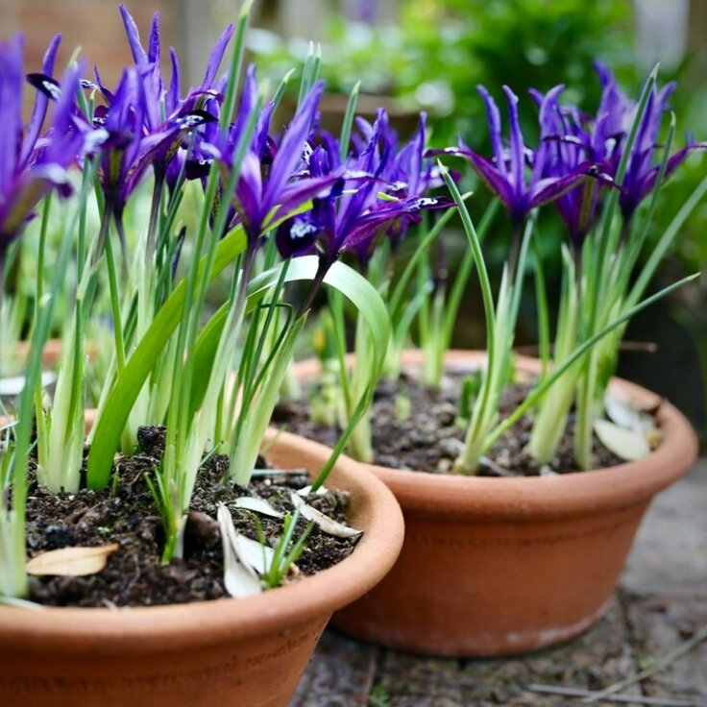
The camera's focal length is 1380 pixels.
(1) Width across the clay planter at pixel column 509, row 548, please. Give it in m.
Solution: 0.232 m
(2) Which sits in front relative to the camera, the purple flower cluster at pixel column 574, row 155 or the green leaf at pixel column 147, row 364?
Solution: the green leaf
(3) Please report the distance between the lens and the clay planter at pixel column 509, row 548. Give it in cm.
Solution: 79.5 cm
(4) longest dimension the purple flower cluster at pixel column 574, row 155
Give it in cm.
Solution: 15.3 cm
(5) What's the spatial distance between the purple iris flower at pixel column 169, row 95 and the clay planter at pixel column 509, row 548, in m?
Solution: 0.326 m
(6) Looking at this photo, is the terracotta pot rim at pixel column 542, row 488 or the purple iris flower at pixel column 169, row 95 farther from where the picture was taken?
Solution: the terracotta pot rim
